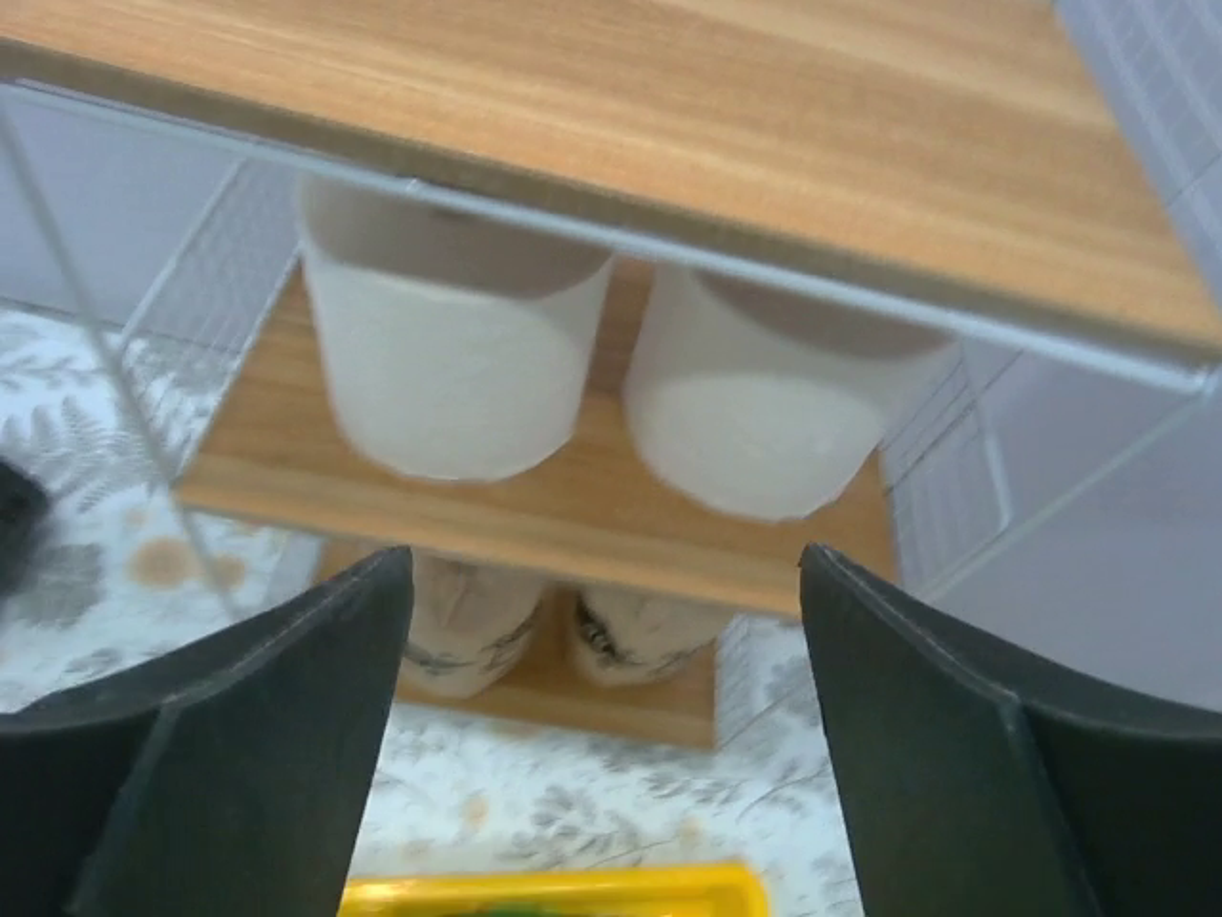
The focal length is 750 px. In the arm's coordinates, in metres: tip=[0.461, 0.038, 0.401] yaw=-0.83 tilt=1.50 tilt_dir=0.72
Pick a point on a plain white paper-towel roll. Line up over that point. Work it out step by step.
Plain white paper-towel roll: pixel (760, 392)
Where the gripper would land: (472, 858)
Gap right in the picture ~ 0.065 m
Gap up in the picture ~ 0.103 m
Picture right, in the arm's axes = (cos(yaw), sin(yaw)) = (cos(-0.83), sin(-0.83)) = (0.675, -0.738)
Picture up, in the arm's axes = (-sin(yaw), cos(yaw)) = (0.738, 0.675)
Move = gap right * picture right + gap up * picture up = 0.065 * (0.675, -0.738) + 0.103 * (0.738, 0.675) = (0.120, 0.022) m
New position = tip + move = (0.461, 0.038) + (0.120, 0.022) = (0.581, 0.060) m
Length of the move = sqrt(0.120**2 + 0.022**2) = 0.122 m
Lined up before the move (within 0.02 m)? 0.122 >= 0.02, so no
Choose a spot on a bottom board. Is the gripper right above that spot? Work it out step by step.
Bottom board: pixel (673, 711)
Where the gripper would land: (472, 858)
Gap right in the picture ~ 0.125 m
Gap up in the picture ~ 0.094 m
Picture right, in the arm's axes = (cos(yaw), sin(yaw)) = (cos(-0.83), sin(-0.83)) = (0.675, -0.738)
Picture up, in the arm's axes = (-sin(yaw), cos(yaw)) = (0.738, 0.675)
Move = gap right * picture right + gap up * picture up = 0.125 * (0.675, -0.738) + 0.094 * (0.738, 0.675) = (0.154, -0.029) m
New position = tip + move = (0.461, 0.038) + (0.154, -0.029) = (0.615, 0.009) m
Length of the move = sqrt(0.154**2 + (-0.029)**2) = 0.157 m
Lined up (within 0.02 m)? 0.157 >= 0.02, so no
